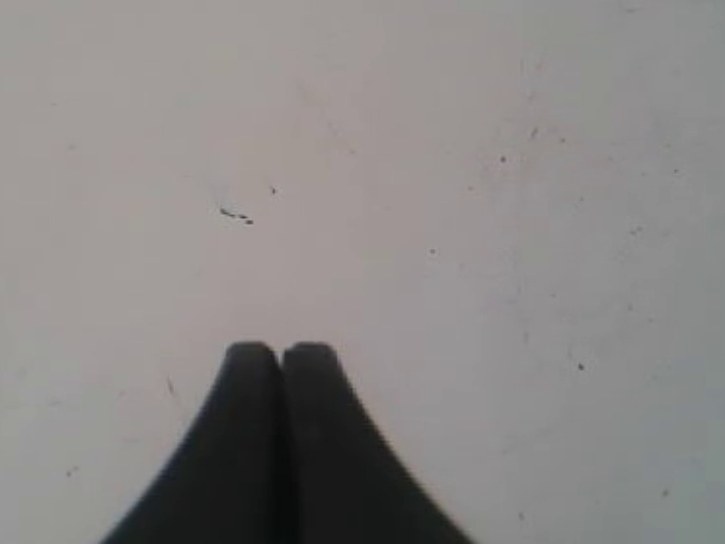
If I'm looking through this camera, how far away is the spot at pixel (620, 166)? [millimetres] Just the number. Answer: 311
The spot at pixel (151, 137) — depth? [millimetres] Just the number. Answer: 343
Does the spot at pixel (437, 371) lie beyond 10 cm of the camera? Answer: Yes
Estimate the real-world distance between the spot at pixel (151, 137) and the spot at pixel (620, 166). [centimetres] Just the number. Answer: 16.2
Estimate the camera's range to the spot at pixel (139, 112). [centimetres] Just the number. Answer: 35.4
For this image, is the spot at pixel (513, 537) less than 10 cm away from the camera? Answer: No
